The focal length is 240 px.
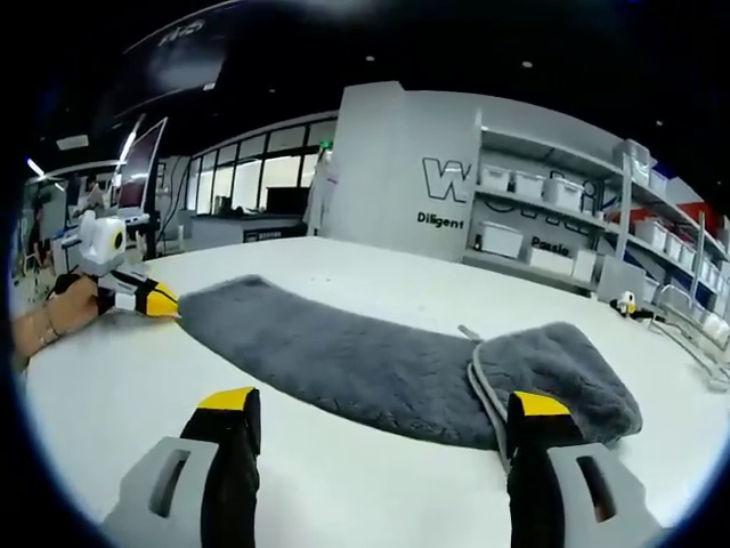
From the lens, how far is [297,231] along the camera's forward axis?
267.8 centimetres

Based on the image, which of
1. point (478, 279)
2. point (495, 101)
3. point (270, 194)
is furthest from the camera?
point (270, 194)

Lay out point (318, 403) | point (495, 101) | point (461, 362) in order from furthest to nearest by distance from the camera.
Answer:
1. point (495, 101)
2. point (461, 362)
3. point (318, 403)

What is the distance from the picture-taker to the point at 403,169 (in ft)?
8.19

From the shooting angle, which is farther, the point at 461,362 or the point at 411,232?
the point at 411,232

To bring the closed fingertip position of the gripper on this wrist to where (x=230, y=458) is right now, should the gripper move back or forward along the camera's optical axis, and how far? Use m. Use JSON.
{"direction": "back", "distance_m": 0.066}

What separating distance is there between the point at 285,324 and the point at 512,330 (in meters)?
0.35

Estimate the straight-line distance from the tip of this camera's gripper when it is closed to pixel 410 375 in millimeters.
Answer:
99

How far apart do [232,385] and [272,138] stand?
16.136 feet

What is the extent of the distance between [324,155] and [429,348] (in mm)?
2750

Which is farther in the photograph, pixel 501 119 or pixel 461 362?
pixel 501 119

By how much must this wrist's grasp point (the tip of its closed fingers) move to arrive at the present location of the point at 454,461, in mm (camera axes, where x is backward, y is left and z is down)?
(-3, -43, 70)

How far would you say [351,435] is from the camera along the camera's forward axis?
15.1cm

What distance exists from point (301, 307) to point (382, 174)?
8.427ft

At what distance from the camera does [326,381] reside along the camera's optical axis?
0.20 m

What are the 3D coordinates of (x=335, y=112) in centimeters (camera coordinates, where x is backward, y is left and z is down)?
(-308.4, 67.2, -273.9)

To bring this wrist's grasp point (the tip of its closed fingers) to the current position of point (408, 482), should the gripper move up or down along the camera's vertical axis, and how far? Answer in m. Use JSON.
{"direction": "down", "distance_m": 0.070}

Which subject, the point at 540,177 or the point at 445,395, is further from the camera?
the point at 540,177

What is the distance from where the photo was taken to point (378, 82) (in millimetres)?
2224

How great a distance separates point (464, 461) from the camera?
0.13 m

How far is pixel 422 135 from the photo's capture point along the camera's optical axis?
7.648ft

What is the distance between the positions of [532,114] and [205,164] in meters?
6.87

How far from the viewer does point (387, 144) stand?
96.15 inches

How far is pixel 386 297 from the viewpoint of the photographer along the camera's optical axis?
444 millimetres

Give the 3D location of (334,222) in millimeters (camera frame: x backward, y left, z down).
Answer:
(-2794, 519, -752)

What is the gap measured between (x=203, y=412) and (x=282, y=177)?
4.50 m

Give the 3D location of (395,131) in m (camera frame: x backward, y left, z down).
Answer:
(-2.397, -0.197, -1.776)
